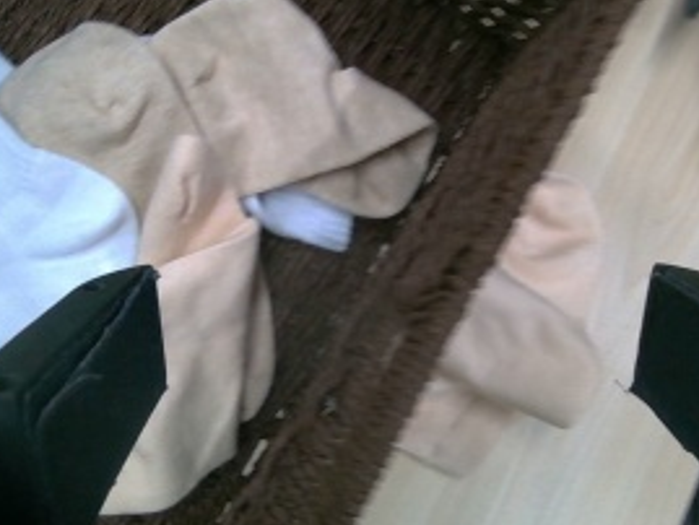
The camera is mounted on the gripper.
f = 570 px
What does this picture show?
Between two black gripper jaws, beige socks and white fabric items lie on a dark brown fuzzy surface, with more beige fabric on a pale wood-like surface beyond its edge.
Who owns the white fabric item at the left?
The photo can't show who owns it.
How far into the scene is the beige sock seen at <224, 87>, counting from the camera? [m]
0.232
Find the difference in distance from the camera, pixel <224, 289> versus pixel <74, 362>. [m]
0.133
Q: distance between the beige sock seen at <224, 87> and pixel <76, 214>? [m]
0.078
how far is pixel <63, 1> from pixel <74, 362> in real life
[m]
0.233
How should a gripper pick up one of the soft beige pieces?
Pinch a raised fold of the fabric and lift slowly, so that neighbouring pieces aren't dragged along.
